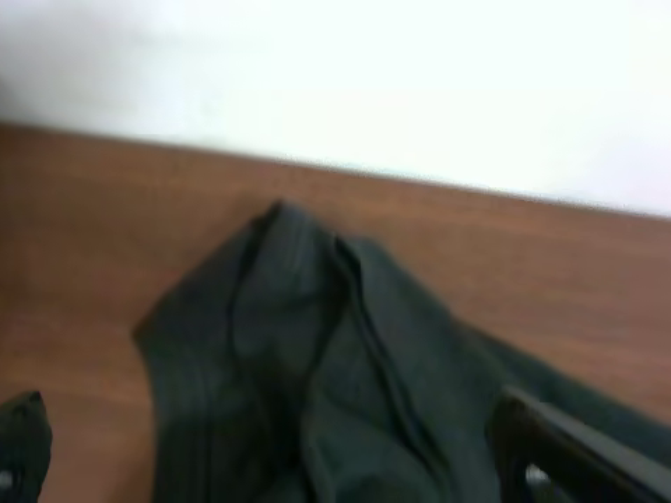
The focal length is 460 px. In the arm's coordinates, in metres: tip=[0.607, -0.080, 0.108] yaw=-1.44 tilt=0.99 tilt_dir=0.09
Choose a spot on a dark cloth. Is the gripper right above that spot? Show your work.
Dark cloth: pixel (329, 383)
Going straight down, the gripper lands at: (254, 464)
Error right in the image: about 0.029 m
Error up in the image: about 0.028 m
Image right, in the arm's axes = (cos(yaw), sin(yaw)) = (cos(-1.44), sin(-1.44)) = (0.130, -0.991)
Image up, in the arm's axes = (-sin(yaw), cos(yaw)) = (0.991, 0.130)
Move = error right * image right + error up * image up = 0.029 * (0.130, -0.991) + 0.028 * (0.991, 0.130) = (0.032, -0.025) m
Goal = tip + move = (0.607, -0.080) + (0.032, -0.025) = (0.639, -0.105) m
Length of the move = sqrt(0.032^2 + (-0.025)^2) = 0.041 m
Lined up (within 0.02 m)? 0.041 >= 0.02, so no
